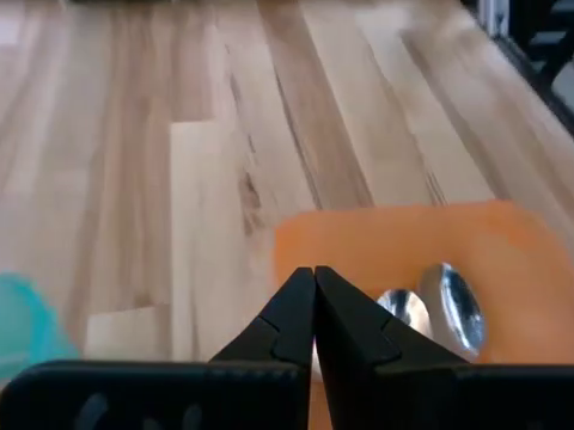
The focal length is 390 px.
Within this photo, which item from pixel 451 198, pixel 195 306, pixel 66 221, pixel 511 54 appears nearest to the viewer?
pixel 195 306

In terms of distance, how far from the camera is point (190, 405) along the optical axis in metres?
0.035

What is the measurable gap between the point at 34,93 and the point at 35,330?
0.654ft

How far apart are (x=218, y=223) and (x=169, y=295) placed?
0.053 m

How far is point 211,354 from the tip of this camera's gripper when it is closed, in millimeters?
110

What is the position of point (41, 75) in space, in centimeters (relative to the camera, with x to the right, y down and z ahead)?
(-20.2, -11.4, 31.3)

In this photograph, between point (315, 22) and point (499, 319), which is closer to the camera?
point (499, 319)

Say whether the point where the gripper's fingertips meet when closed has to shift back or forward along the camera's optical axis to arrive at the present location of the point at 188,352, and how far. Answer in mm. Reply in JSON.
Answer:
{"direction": "forward", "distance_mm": 85}

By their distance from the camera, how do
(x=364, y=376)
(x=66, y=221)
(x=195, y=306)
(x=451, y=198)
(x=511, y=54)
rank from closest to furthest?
(x=364, y=376), (x=195, y=306), (x=66, y=221), (x=451, y=198), (x=511, y=54)

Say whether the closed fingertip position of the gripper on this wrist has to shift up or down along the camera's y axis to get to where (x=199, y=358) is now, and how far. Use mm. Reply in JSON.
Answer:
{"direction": "down", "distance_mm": 53}

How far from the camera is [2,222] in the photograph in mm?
231

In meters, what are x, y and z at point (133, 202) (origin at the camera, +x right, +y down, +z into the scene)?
(-0.098, -0.008, 0.246)

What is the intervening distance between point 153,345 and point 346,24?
0.345 m

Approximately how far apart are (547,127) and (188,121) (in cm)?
28.7

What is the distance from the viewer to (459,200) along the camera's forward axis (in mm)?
265

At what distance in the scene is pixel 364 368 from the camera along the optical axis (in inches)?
2.46

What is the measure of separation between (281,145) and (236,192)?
55mm

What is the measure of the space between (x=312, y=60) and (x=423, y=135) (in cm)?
12.3

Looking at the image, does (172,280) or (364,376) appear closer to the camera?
(364,376)

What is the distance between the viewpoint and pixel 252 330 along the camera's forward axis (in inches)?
2.68

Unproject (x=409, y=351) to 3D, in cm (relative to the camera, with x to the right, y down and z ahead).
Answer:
(1.9, 2.2, 6.1)

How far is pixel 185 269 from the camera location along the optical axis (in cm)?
22.2

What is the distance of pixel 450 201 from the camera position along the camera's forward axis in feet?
0.865

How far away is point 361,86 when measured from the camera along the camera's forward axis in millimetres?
331

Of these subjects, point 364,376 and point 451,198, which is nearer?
point 364,376

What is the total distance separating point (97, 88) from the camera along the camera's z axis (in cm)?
30.8

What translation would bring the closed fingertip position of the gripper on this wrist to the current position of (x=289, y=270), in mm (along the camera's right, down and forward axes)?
(-7, 12, 116)
